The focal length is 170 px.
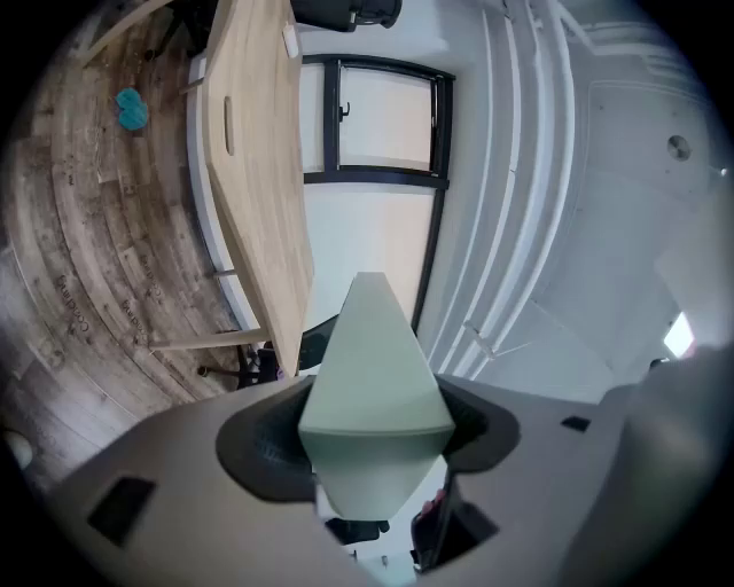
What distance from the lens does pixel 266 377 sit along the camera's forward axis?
0.814 metres

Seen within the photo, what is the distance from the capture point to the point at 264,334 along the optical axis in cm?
50.4

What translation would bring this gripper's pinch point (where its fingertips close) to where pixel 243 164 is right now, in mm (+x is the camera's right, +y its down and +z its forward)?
(-251, -305, 143)

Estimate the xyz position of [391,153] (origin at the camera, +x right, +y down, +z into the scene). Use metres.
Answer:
(0.170, -0.962, 1.006)

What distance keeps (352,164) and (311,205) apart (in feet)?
1.343

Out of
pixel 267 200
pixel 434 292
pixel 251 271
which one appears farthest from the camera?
pixel 434 292

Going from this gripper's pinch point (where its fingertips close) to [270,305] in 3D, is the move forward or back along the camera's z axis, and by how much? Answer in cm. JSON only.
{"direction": "forward", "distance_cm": 28.7}

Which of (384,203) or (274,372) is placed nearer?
(274,372)

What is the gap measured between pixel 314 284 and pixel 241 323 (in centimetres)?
74.4

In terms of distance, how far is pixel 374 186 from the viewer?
114.3 centimetres

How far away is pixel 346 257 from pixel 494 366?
2646 mm

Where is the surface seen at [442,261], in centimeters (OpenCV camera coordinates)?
(62.1, -24.8, 135.8)

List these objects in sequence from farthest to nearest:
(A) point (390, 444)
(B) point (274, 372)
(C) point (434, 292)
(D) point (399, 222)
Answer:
(C) point (434, 292), (D) point (399, 222), (B) point (274, 372), (A) point (390, 444)

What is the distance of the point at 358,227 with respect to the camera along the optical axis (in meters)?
1.289

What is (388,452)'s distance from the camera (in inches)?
2.66

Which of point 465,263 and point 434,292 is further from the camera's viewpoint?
point 434,292

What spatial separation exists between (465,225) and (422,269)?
1.925 ft

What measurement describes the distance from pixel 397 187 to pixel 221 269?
1.414m

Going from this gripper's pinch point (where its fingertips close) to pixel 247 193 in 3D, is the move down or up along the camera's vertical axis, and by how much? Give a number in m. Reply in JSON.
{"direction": "up", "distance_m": 0.255}

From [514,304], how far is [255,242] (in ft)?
4.258

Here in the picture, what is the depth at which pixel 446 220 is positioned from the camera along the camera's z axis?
4.026 feet

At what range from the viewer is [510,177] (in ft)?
2.459

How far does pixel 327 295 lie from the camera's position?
1.573 m

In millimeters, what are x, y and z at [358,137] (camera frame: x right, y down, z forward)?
(-57, -1030, 924)

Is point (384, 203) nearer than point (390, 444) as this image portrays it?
No

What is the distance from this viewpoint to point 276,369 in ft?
2.965

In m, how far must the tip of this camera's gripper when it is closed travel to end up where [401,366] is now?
0.017
